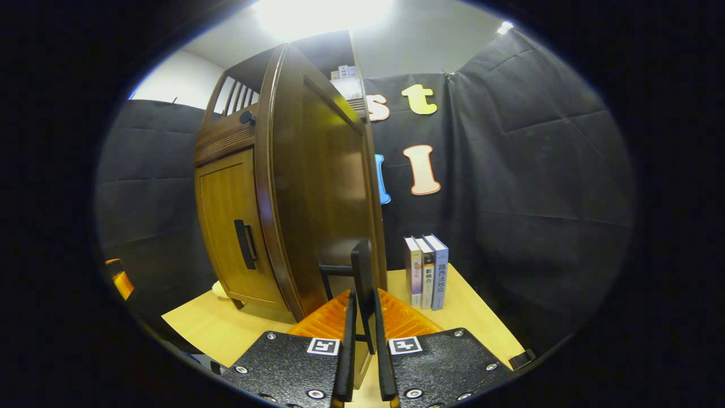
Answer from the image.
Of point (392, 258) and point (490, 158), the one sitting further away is point (392, 258).
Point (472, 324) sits 0.342 metres from the camera.
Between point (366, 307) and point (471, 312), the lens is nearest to point (366, 307).
